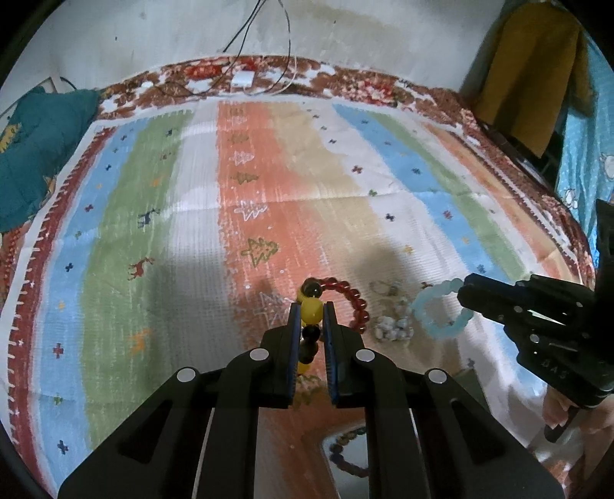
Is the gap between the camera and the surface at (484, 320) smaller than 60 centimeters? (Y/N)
Y

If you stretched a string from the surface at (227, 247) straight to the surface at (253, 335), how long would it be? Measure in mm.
~105 millimeters

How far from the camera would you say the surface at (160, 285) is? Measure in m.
About 0.207 meters from the camera.

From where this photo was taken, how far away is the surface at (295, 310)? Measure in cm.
The depth is 11.0 centimeters.

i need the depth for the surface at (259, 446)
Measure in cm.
Its depth is about 14.1 centimeters.

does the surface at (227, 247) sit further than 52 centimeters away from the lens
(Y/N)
N

